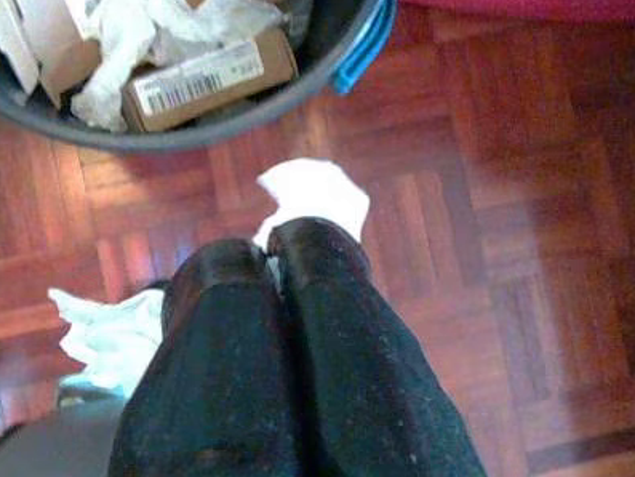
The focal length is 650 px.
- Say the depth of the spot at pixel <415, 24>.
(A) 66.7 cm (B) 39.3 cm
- (A) 66.7 cm
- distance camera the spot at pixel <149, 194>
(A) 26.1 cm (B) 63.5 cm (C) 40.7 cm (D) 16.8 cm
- (B) 63.5 cm
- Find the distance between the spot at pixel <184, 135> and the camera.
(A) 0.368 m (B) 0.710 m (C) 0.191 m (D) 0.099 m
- (A) 0.368 m
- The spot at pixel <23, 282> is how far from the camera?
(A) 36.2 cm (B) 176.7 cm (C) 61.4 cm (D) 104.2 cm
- (C) 61.4 cm
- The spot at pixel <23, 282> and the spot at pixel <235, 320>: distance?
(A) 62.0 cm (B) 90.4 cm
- (A) 62.0 cm
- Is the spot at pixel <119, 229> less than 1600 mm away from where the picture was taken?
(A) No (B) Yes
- (B) Yes
